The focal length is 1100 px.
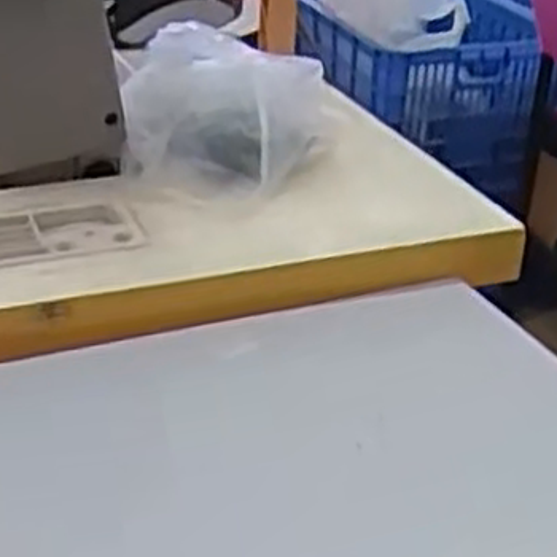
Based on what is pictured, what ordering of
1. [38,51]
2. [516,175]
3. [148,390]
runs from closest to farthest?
1. [148,390]
2. [38,51]
3. [516,175]

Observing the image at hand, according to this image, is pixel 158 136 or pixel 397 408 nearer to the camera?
pixel 397 408

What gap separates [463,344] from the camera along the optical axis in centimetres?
78.6

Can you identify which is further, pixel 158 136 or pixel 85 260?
pixel 158 136

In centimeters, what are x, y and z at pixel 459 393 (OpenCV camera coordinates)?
(12.5, 8.0, 76.9)

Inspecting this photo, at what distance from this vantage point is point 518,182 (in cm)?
228.9

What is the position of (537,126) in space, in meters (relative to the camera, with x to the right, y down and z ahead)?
(0.515, -0.303, 2.212)

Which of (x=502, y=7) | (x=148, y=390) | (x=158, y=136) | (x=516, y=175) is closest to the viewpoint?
(x=148, y=390)

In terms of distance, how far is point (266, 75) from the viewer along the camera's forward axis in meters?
0.925

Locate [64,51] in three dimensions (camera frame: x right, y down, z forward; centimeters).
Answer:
(-16.8, -17.7, 85.6)

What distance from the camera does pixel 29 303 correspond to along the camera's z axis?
741mm

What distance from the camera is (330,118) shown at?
3.354ft

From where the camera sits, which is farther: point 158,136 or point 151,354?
point 158,136

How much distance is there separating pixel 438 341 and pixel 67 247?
27.7 cm

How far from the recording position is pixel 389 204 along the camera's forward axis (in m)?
0.910

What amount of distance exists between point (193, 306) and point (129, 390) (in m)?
0.079

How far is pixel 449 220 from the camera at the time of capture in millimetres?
880

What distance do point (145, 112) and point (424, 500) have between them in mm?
412

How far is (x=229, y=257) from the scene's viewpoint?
0.811 meters

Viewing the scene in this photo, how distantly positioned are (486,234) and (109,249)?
0.296 meters

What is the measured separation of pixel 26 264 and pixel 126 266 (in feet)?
0.235

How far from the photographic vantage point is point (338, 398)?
765 millimetres

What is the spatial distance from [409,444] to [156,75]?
399mm
